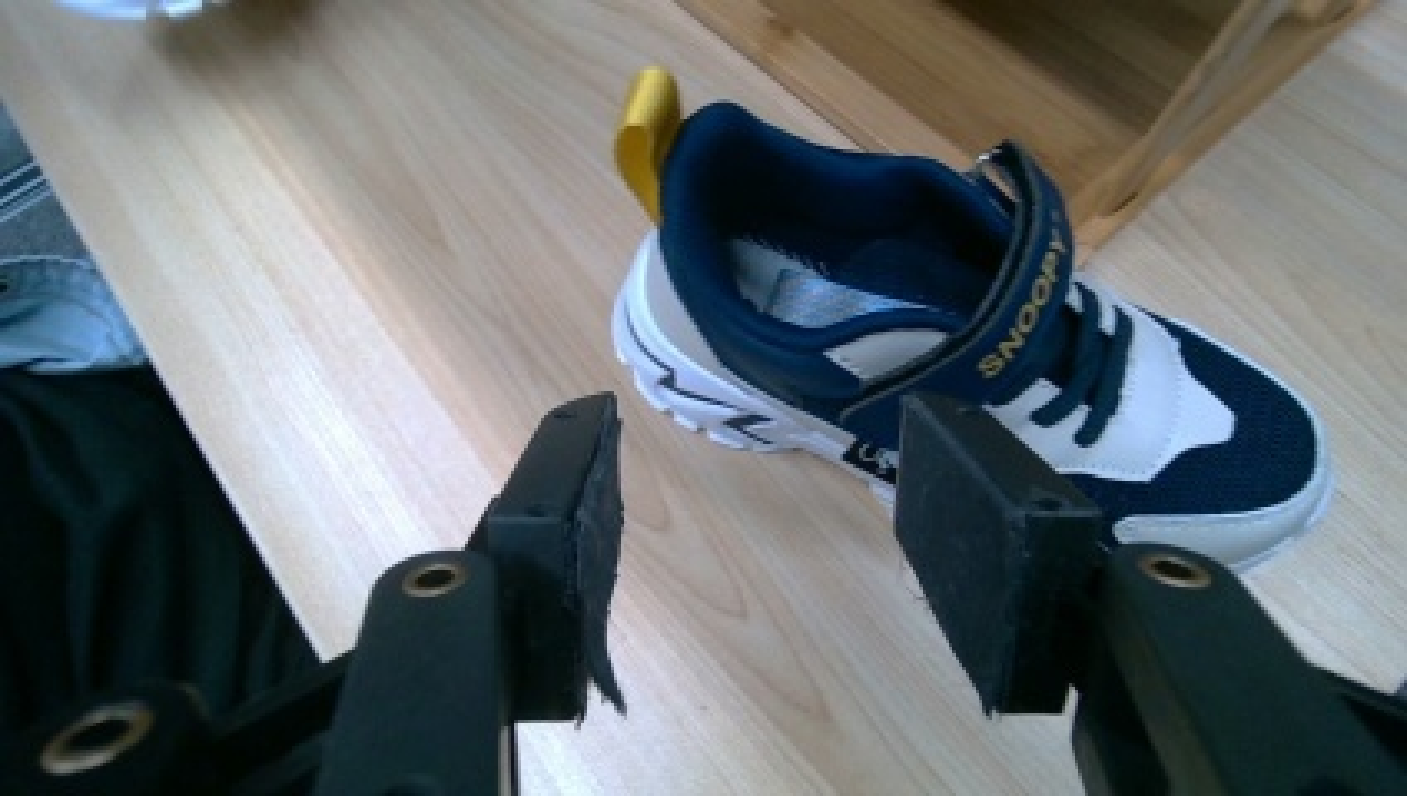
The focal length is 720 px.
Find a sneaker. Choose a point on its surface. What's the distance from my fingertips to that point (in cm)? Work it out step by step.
Where the fingertips would meet: pixel (758, 453), depth ≈ 11.2 cm
Sneaker: pixel (851, 276), depth ≈ 21.4 cm
Ahead = object depth - fingertip depth = 21.4 - 11.2 = 10.2 cm
Right of the fingertips ≈ 3.6 cm
Down from the fingertips ≈ -4.5 cm
Distance = √(ahead² + right² + down²) = √(10.2² + 3.6² + (-4.5)²) = 11.7 cm
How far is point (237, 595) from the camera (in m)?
0.303
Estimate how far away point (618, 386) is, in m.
0.269
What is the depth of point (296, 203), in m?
0.315
